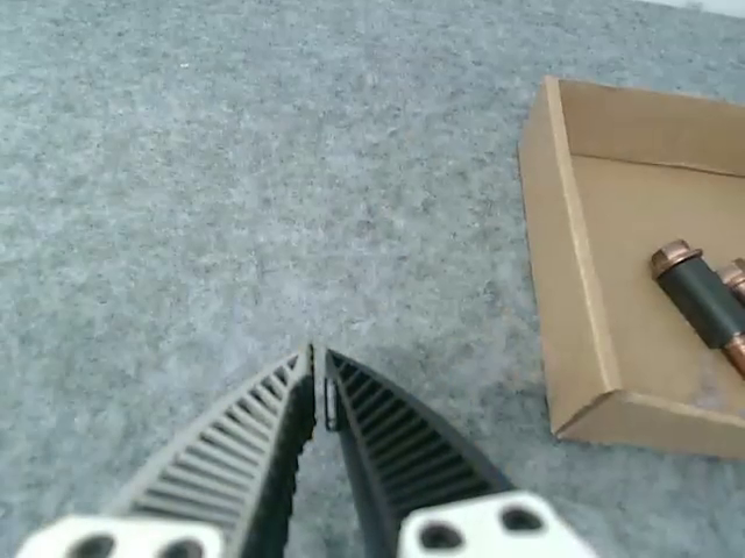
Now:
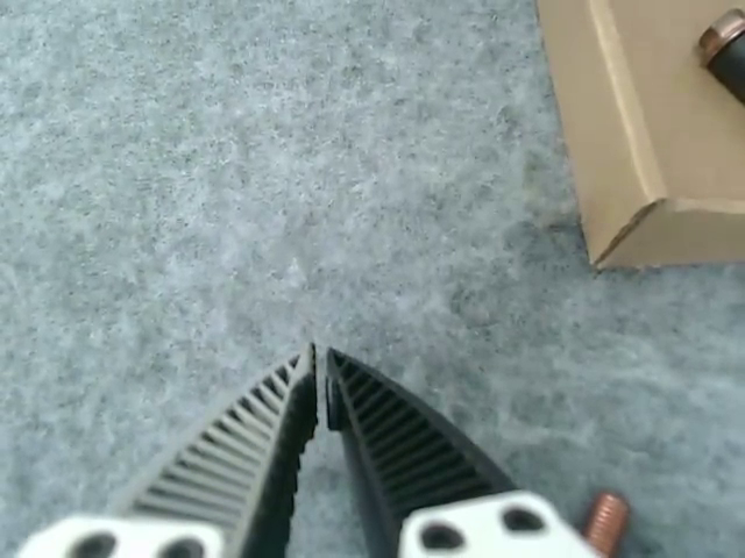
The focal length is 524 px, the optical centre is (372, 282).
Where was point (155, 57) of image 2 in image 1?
[196, 178]
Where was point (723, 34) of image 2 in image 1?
[670, 257]
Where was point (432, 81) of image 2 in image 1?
[432, 246]
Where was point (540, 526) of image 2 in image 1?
on the gripper
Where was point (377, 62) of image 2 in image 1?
[388, 221]
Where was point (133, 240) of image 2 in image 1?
[141, 336]
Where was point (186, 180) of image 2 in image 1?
[203, 290]
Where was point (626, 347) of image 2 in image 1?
[578, 516]
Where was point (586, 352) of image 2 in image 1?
hidden
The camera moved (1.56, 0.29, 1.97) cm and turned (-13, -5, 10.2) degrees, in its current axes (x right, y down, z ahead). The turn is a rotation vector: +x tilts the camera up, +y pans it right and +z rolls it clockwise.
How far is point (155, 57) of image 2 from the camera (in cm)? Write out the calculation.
Same point in image 1: (196, 178)
Lens distortion: small
Without the rotation = (196, 178) rotated by (13, 5, -10.2) degrees = (209, 83)
Disparity in x = 209 - 155 = 54 px
Pixels from centre = 209 - 372 = -163 px
Depth = (focal length × move right - pixels from centre × move ahead) / disparity = (524 × 1.56 - (-163) × 1.97) / 54 = (817.44 - (-321.11)) / 54 = 1138.55 / 54 = 21.1 cm
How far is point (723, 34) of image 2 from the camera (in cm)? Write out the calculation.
Same point in image 1: (670, 257)
Lens distortion: small
Without the rotation = (670, 257) rotated by (13, 5, -10.2) degrees = (730, 66)
Disparity in y = 66 - 34 = 32 px
Pixels from centre = 66 - 282 = -216 px
Depth = (focal length × move down - pixels from centre × move ahead) / disparity = (524 × 0.29 - (-216) × 1.97) / 32 = (151.96 - (-425.52)) / 32 = 577.48 / 32 = 18.0 cm
